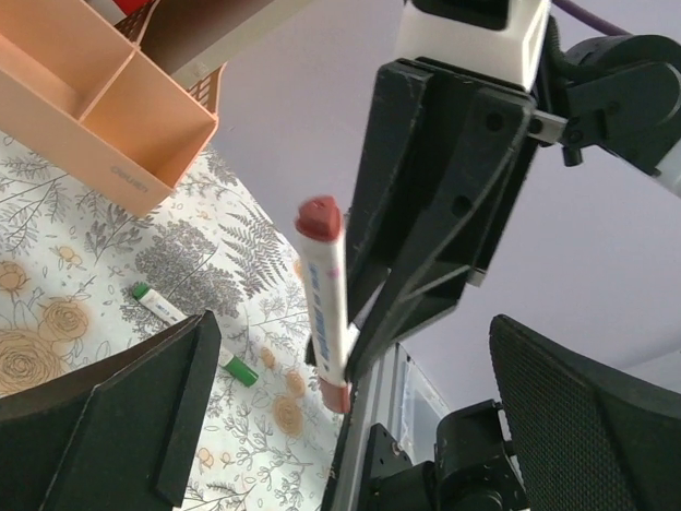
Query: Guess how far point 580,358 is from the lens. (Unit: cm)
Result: ~10.0 cm
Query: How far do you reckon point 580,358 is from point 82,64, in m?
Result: ~0.406 m
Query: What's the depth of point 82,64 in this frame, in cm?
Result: ~36.9 cm
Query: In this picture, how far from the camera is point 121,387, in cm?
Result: ~8.9 cm
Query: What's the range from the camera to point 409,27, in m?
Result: ~0.188 m
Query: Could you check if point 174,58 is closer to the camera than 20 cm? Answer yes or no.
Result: no
